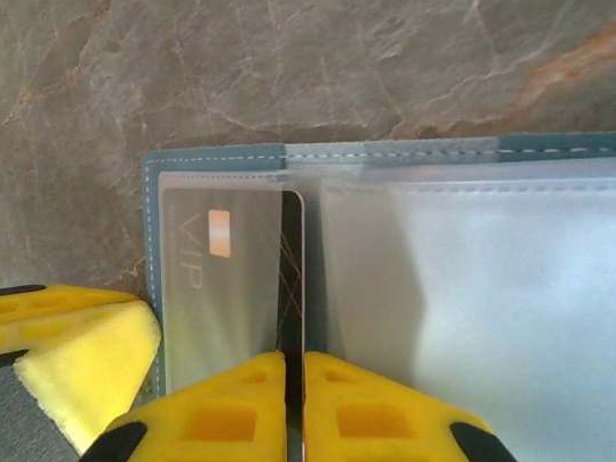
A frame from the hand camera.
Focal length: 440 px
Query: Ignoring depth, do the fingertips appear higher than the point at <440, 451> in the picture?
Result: yes
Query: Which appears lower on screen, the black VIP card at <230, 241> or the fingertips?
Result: the fingertips
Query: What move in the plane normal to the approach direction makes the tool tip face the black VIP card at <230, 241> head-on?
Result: left by 0.017 metres; up by 0.016 metres
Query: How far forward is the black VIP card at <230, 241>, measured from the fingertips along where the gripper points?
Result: 0.029 metres
